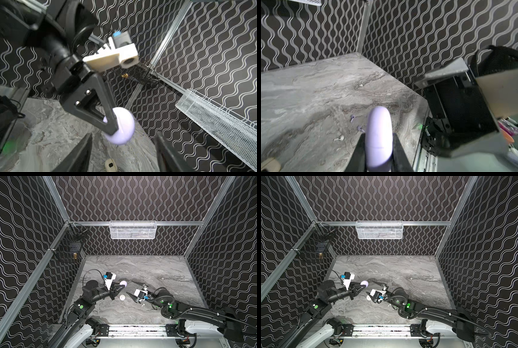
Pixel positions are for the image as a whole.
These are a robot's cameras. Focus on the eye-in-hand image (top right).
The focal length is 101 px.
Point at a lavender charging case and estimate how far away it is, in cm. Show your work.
Position in the image: (379, 138)
Opposite edges: (364, 142), (392, 142)
Size in the image = 392 − 364 = 28 px
True size ≈ 2.0 cm
Depth = focal length × true size / size in the image = 101 × 2.0 / 28 = 7.2 cm
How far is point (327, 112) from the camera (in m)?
0.415
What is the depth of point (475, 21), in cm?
50.2
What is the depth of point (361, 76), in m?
0.678
